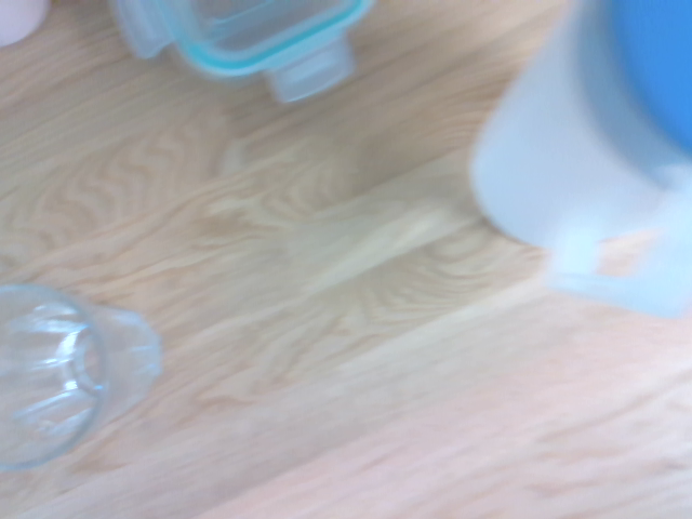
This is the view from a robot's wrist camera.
What distance separates the teal-rimmed container at (261, 37) from the spot at (324, 458)?
A. 0.572 metres B. 0.272 metres
B
Q: distance between the spot at (257, 425) and the spot at (238, 376)?
A. 0.058 metres B. 0.035 metres
B
how far between the spot at (181, 18) and the spot at (612, 434)
A. 1.521 metres B. 0.762 metres C. 0.191 metres D. 0.382 metres
D
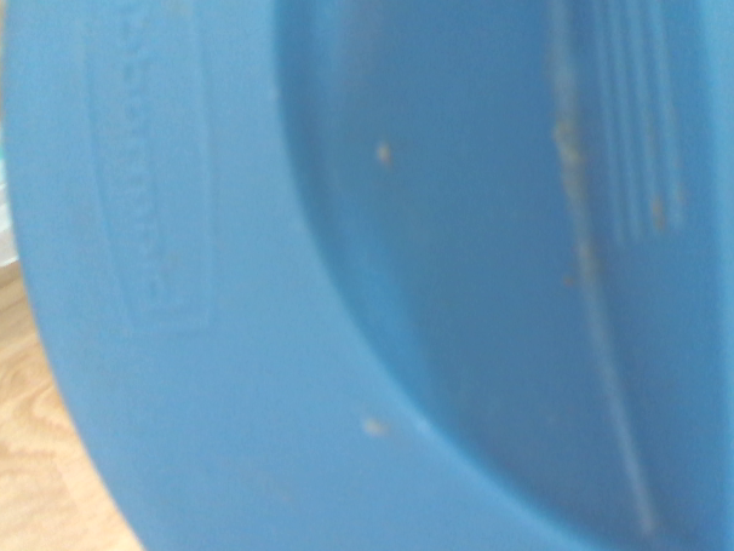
What distance separates the spot at (0, 411) from the spot at (56, 533)?
A. 0.029 metres B. 0.054 metres C. 0.015 metres D. 0.008 metres
B
Q: distance between the spot at (4, 412) and the spot at (22, 511)?
A. 0.024 metres B. 0.068 metres C. 0.041 metres
C
how far between the spot at (27, 317) and the spot at (86, 477)
A. 0.526 metres B. 0.268 metres C. 0.070 metres D. 0.137 metres
C
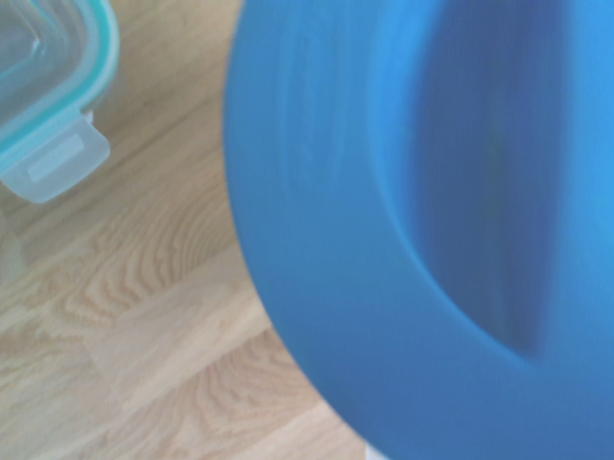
What distance separates the spot at (179, 84) from the spot at (217, 415)?
A. 0.310 metres B. 0.499 metres C. 0.193 metres
C
Q: distance between the spot at (200, 25) and the spot at (224, 248)?
A. 0.133 metres B. 0.093 metres
A
how far between the spot at (45, 305) and the spot at (63, 193)
A. 0.604 metres B. 0.288 metres C. 0.137 metres D. 0.066 metres
D
